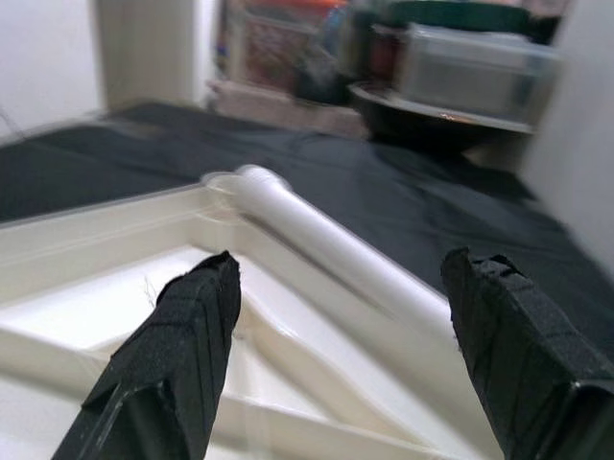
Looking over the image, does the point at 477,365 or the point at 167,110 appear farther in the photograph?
the point at 167,110

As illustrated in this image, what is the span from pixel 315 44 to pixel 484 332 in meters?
1.070

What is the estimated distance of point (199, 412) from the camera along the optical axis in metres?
0.073

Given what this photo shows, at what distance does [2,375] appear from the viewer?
0.209 metres

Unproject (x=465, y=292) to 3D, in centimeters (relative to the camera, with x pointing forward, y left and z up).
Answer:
(9.2, -3.8, -1.5)

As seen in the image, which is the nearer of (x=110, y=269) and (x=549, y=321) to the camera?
(x=549, y=321)

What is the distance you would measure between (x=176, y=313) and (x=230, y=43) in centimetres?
114.4

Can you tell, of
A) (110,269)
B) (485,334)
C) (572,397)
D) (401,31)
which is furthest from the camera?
(401,31)

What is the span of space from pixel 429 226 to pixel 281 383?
332 mm

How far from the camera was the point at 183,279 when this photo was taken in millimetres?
88

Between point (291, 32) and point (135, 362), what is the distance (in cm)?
110.9

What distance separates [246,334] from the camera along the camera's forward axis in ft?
0.870

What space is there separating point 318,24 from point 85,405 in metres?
1.106

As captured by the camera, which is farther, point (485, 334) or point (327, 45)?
point (327, 45)

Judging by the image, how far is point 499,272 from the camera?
0.084m

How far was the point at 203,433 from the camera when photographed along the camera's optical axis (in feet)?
0.248

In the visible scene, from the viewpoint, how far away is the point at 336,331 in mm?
280

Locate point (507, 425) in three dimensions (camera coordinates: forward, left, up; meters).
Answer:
(0.073, -0.038, -0.037)

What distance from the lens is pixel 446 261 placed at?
0.106 metres

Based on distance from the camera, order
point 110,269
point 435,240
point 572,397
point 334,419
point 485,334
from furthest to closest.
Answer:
point 435,240, point 110,269, point 334,419, point 485,334, point 572,397

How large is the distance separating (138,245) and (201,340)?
28.2 cm

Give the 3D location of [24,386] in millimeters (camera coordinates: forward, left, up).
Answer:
(205, 150, -84)

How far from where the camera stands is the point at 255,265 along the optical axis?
0.329 metres
